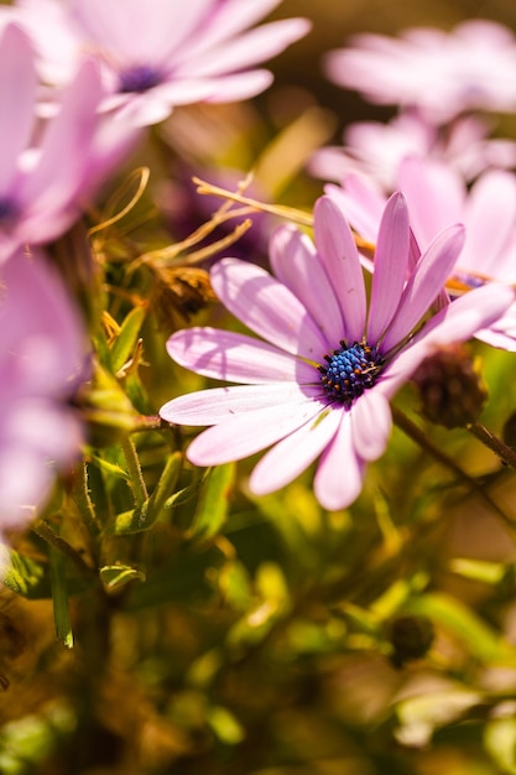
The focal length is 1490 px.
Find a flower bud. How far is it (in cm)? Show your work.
Location: (451, 386)
Endpoints: (443, 346), (458, 426)
Span in pixels = √((458 − 443)² + (426 − 346)²) = 81 px
Actual span ≈ 1.2 cm
Distance from the camera = focal length × actual span / span in pixels = 1490 × 1.2 / 81 = 22.1 cm
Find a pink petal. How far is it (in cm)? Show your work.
Location: (233, 401)
Endpoints: (160, 414), (319, 388)
Span in pixels = √((319 − 160)² + (414 − 388)²) = 161 px
Actual span ≈ 2.7 cm
Distance from the camera = focal length × actual span / span in pixels = 1490 × 2.7 / 161 = 25.0 cm
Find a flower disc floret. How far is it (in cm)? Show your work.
Location: (350, 372)
Endpoints: (327, 394), (374, 347)
Span in pixels = √((374 − 327)² + (394 − 347)²) = 66 px
Actual span ≈ 1.1 cm
Distance from the camera = focal length × actual span / span in pixels = 1490 × 1.1 / 66 = 24.8 cm
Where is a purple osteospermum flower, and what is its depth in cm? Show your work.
Location: (321, 350)
Endpoints: (192, 462), (459, 227)
Span in pixels = √((459 − 192)² + (462 − 227)²) = 356 px
Actual span ≈ 6.0 cm
Distance from the camera = focal length × actual span / span in pixels = 1490 × 6.0 / 356 = 25.1 cm
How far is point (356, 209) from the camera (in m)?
0.267
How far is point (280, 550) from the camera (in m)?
0.330
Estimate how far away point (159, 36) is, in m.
0.320
